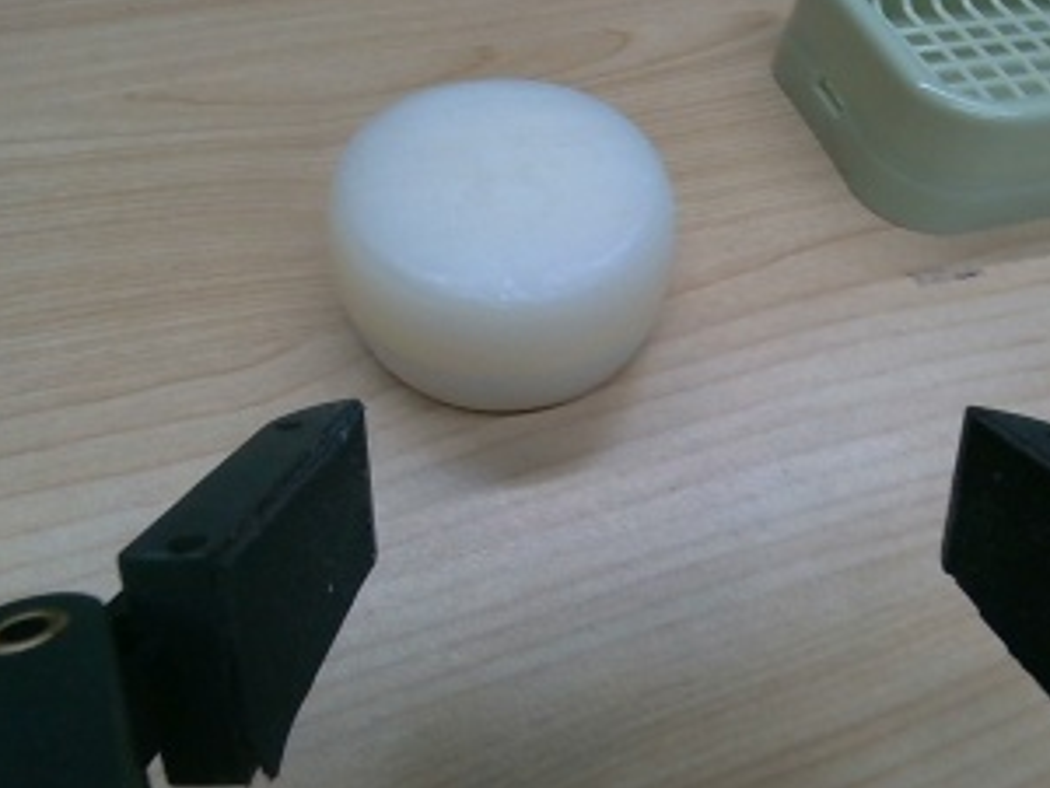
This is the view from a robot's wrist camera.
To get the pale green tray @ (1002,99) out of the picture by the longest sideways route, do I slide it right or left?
left
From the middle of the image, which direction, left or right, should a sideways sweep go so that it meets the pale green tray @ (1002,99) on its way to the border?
right
